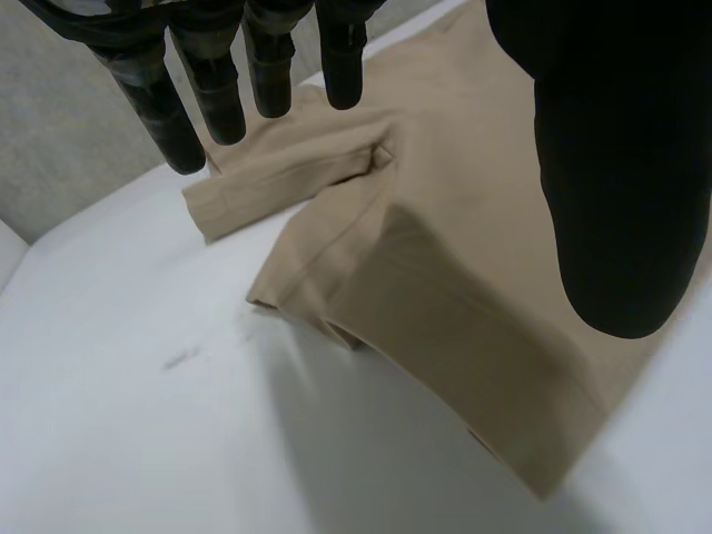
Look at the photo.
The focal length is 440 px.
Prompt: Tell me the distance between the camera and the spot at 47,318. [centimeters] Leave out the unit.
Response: 42.7

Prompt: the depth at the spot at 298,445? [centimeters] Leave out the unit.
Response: 19.8

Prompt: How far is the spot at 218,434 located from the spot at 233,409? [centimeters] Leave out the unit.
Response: 1.4

